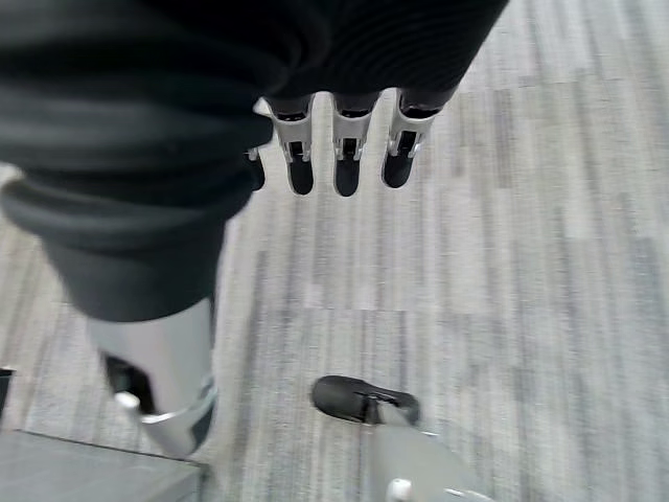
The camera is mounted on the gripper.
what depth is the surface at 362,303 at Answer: 0.597 meters
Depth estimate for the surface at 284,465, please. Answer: 0.559 meters
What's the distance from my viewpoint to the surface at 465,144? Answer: 0.640 meters
